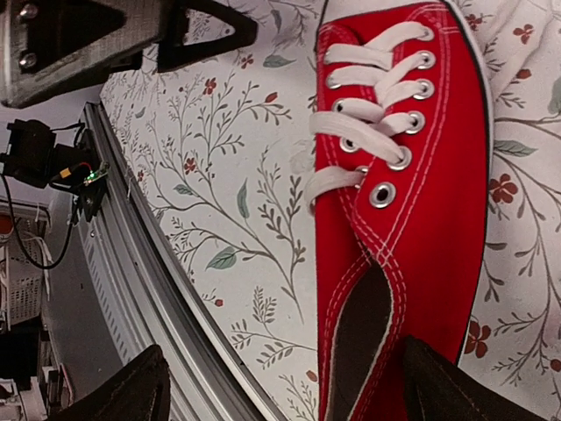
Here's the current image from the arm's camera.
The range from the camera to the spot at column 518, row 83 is 11.4 cm.
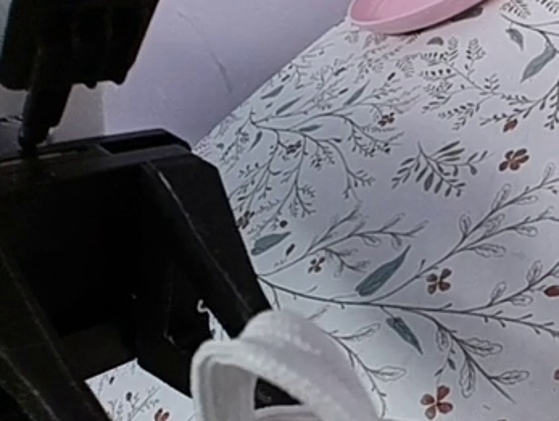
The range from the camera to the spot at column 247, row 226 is 39.9 cm.
